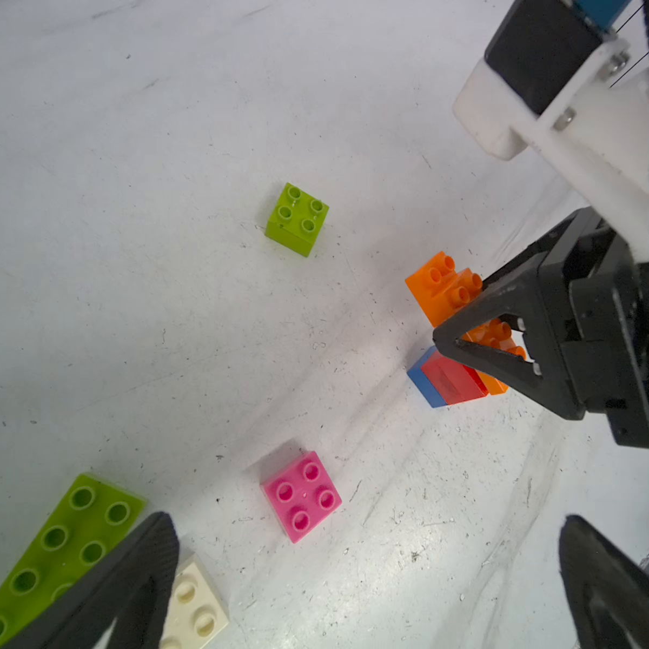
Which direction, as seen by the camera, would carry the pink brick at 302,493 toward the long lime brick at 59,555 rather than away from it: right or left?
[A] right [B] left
B
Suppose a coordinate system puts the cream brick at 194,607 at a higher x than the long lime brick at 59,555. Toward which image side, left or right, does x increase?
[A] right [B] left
A
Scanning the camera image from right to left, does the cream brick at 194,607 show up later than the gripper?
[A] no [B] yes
B
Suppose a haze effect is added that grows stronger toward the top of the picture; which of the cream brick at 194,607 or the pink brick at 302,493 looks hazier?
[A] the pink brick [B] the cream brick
A
